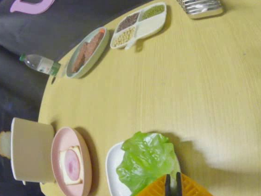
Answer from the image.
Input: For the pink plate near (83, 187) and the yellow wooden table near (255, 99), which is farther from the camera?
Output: The farther one is the pink plate.
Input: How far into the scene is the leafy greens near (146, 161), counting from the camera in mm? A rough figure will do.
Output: Looks like 172 mm.
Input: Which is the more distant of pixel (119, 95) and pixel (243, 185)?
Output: Looks like pixel (119, 95).
